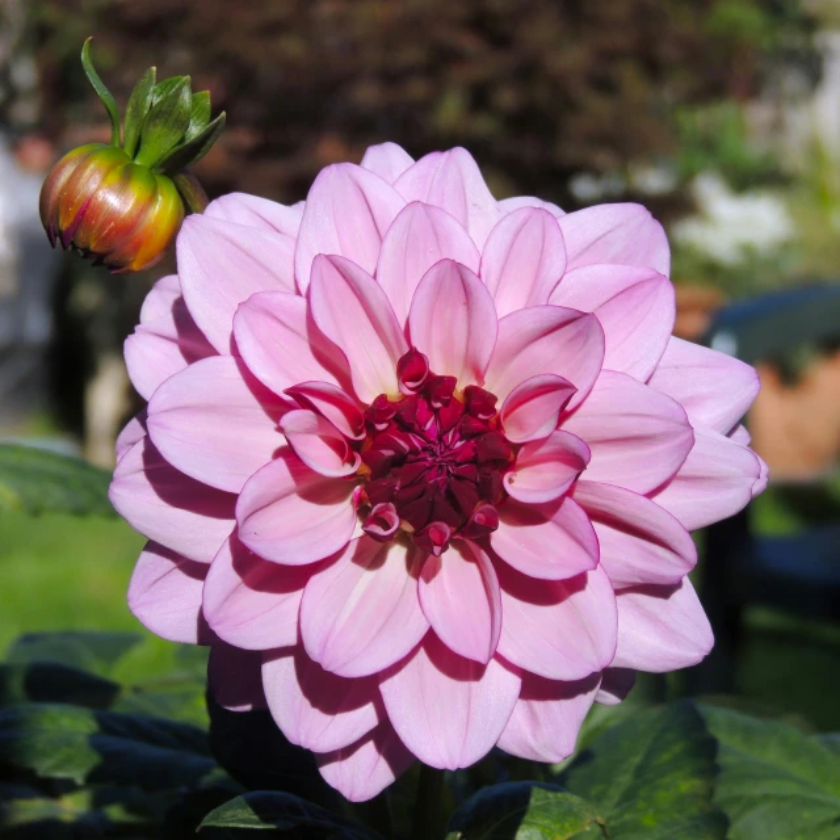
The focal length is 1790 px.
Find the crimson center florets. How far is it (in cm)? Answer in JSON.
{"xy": [433, 458], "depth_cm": 27.5}
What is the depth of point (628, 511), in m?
0.264
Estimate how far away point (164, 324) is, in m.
0.283
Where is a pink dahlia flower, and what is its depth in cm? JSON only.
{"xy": [427, 465], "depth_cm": 27.4}
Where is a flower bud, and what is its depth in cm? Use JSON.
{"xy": [133, 176], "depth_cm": 28.5}
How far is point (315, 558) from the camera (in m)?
0.264
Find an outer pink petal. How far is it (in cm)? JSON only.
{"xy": [357, 324], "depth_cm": 27.2}
